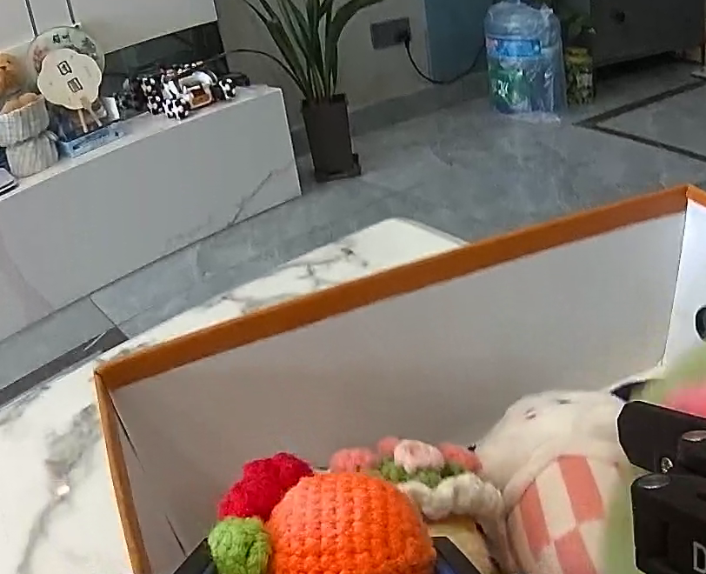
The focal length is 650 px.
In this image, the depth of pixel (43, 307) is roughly 1.3 m.
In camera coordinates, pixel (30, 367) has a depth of 1.2 m.
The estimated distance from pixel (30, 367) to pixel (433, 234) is 1.0 m.
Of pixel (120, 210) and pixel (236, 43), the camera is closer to pixel (120, 210).
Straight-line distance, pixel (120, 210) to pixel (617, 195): 1.2 m.
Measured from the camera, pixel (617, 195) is 1.6 m away.
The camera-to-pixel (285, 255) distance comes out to 1.4 m.
